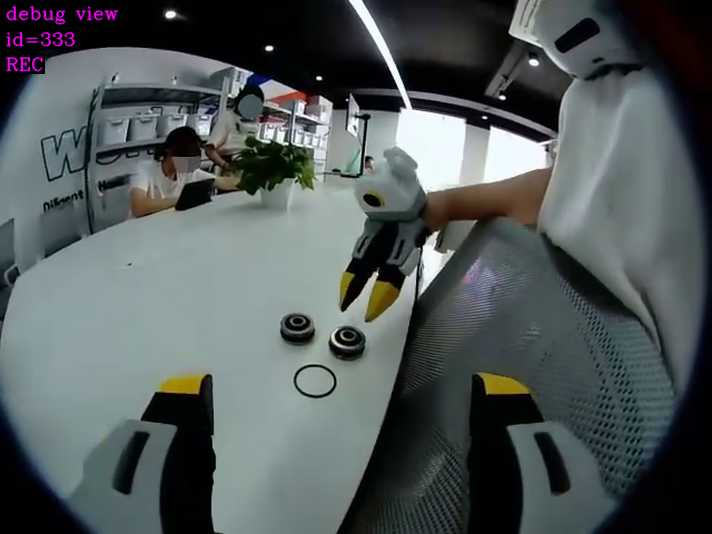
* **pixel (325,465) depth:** 0.14 meters
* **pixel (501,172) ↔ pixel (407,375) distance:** 6.04 meters
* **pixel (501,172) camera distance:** 4.47 meters
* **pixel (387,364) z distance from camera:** 0.26 meters
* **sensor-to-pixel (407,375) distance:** 0.26 meters
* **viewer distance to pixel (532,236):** 0.20 meters
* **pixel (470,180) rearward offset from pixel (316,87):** 0.83 meters
